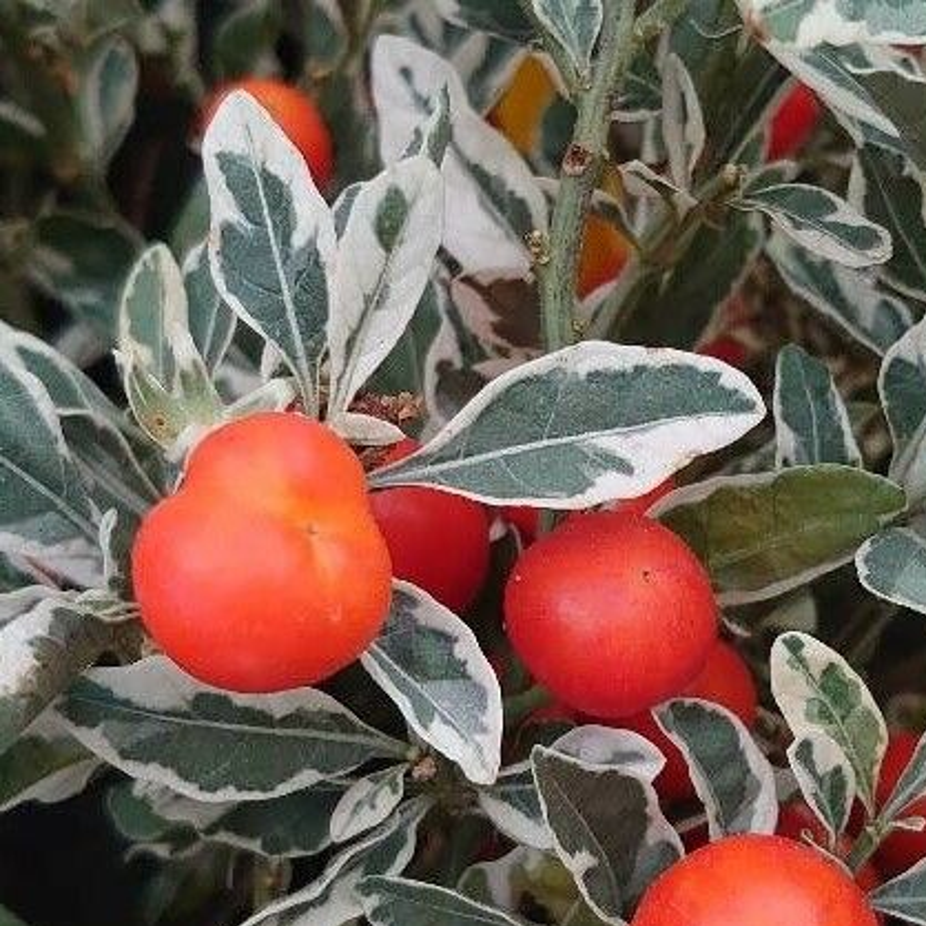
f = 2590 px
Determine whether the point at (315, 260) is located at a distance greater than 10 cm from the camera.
Yep.
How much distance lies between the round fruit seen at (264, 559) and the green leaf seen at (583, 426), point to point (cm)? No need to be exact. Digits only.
3
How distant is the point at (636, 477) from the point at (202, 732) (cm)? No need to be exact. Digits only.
4
